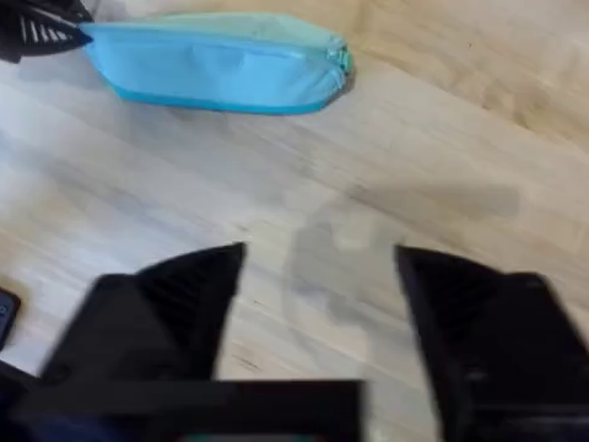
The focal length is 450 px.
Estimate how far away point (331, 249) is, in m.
0.455
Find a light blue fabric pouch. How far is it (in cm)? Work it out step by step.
Location: (259, 63)
Opposite edges: (95, 63), (351, 63)
Size in the image = 351 - 95 = 256 px
Actual size ≈ 22.5 cm
Depth = focal length × actual size / size in the image = 450 × 22.5 / 256 = 39.6 cm
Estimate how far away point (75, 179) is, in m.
0.466
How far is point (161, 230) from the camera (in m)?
0.463
